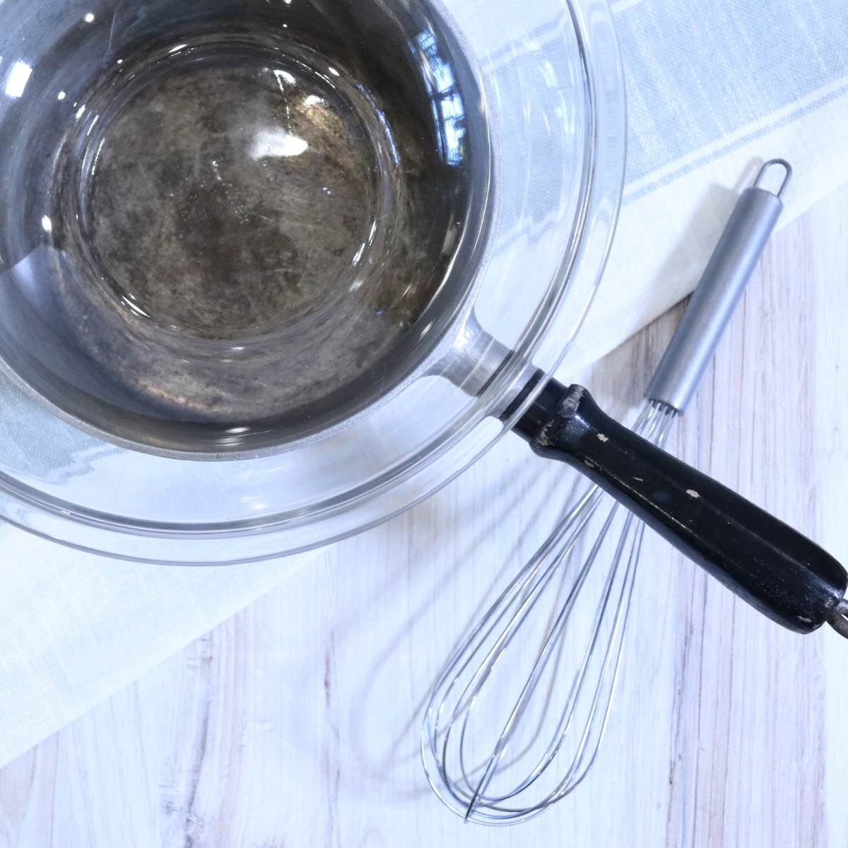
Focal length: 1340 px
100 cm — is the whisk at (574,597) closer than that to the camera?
Yep.
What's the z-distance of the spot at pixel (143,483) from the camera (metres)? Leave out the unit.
0.452
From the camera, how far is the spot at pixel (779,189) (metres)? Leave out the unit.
0.481
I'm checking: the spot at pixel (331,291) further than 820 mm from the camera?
Nope.
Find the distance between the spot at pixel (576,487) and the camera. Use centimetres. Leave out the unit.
48.4
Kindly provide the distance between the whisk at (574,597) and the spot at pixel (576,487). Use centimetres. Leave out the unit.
4.0
